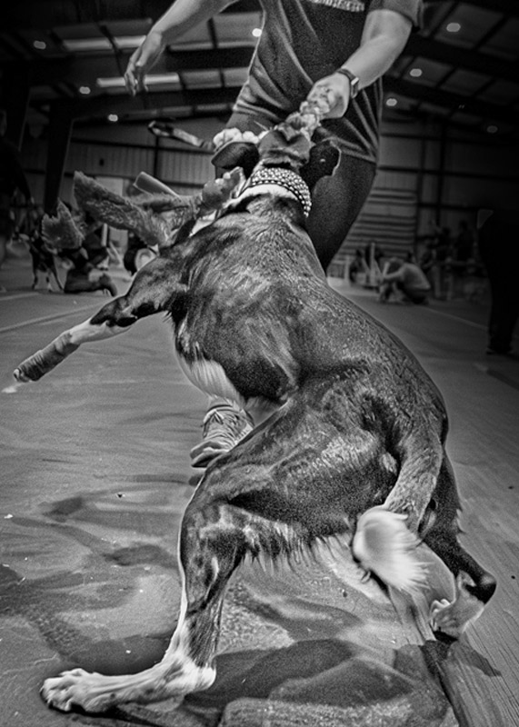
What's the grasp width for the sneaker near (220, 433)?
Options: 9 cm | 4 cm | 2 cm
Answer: 9 cm
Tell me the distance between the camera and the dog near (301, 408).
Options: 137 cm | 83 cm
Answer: 137 cm
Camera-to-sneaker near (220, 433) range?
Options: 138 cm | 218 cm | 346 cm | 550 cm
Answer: 218 cm
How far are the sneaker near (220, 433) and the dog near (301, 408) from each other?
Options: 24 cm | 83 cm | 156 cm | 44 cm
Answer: 83 cm
